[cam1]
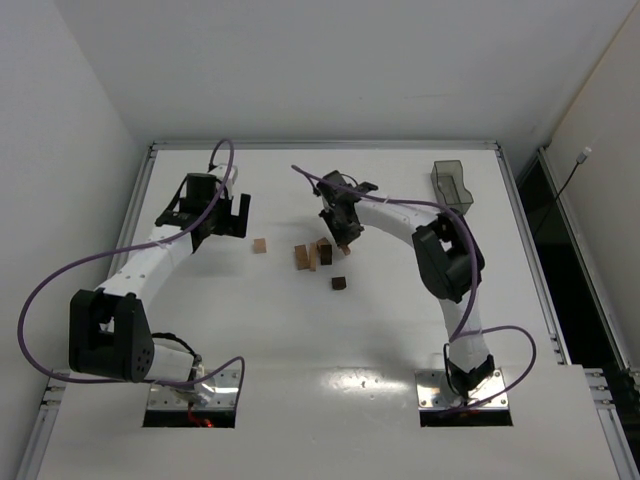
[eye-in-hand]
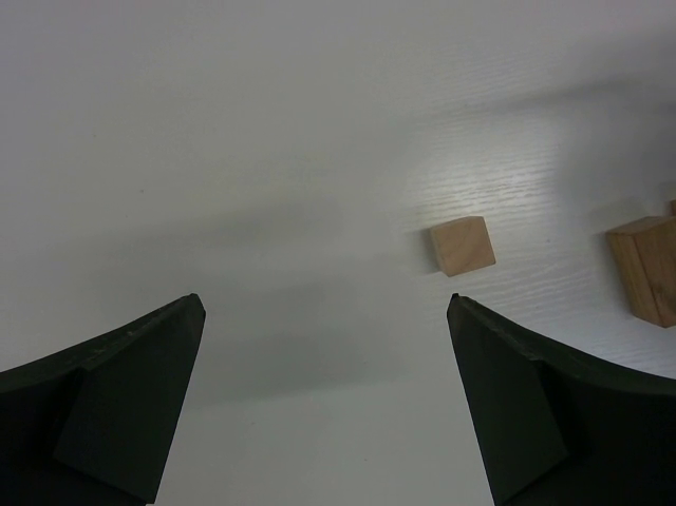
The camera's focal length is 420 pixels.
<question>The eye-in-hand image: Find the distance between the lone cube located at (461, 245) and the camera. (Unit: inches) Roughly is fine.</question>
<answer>approximately 10 inches</answer>
